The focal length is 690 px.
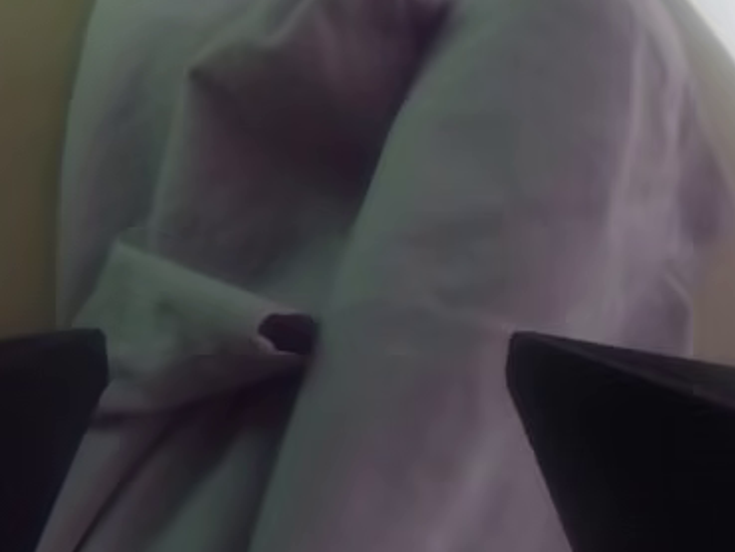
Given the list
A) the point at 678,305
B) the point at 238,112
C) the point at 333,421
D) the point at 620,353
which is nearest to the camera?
the point at 620,353

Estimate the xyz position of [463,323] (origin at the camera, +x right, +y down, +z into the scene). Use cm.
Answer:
(2.8, 1.4, 19.8)

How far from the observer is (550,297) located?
20.5 cm

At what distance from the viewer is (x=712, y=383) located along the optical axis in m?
0.069

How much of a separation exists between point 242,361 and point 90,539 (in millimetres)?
87

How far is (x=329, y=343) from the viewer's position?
198 mm

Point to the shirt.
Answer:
(469,477)

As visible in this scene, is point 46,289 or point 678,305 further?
point 678,305

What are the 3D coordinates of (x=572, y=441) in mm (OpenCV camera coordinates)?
(30, 25, 95)

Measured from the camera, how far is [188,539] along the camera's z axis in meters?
0.213

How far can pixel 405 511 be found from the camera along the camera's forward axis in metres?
0.195

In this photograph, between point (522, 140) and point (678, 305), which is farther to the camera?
point (678, 305)

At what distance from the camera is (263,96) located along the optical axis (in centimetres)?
23.4

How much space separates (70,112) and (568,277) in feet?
0.699

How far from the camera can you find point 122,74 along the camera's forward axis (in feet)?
0.908

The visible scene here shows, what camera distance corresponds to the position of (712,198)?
38.6cm

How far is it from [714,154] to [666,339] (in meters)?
0.154

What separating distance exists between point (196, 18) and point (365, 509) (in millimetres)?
224
